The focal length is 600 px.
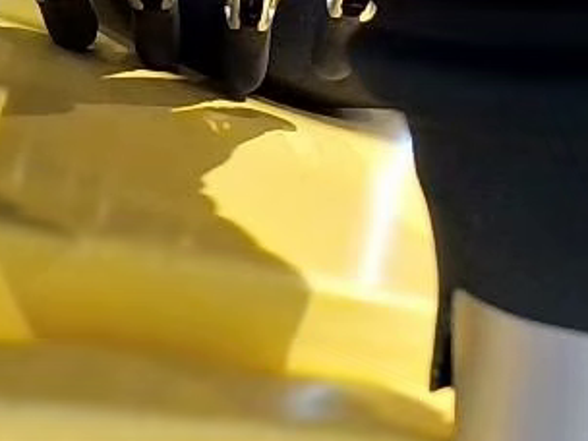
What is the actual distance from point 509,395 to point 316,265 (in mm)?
39

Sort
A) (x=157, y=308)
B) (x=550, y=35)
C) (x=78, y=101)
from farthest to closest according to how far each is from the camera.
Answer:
(x=78, y=101) → (x=157, y=308) → (x=550, y=35)

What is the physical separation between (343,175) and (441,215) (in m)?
0.082

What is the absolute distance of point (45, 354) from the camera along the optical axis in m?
0.081

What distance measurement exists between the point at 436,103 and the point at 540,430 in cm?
4.1

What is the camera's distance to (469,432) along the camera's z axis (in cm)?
8.2

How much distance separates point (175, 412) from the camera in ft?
0.287

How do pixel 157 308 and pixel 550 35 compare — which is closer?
pixel 550 35

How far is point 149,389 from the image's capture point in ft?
0.284

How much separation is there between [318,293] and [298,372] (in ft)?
0.044

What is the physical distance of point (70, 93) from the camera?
0.128 meters

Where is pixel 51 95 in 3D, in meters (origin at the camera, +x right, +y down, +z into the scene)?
(-0.052, -0.027, 0.123)

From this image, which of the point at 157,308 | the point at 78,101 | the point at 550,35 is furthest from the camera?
the point at 78,101

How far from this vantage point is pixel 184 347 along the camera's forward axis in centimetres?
9.0

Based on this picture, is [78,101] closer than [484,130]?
No

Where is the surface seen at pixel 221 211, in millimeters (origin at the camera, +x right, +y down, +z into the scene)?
(-13, -2, 109)

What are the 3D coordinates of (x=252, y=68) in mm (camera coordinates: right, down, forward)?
(-12, -44, 174)

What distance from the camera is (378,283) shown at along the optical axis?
4.37 inches

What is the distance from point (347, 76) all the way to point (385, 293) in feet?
0.377

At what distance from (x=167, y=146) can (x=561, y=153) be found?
8.5 cm

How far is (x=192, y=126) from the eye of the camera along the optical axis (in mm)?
143

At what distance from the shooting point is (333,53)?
19.0 cm
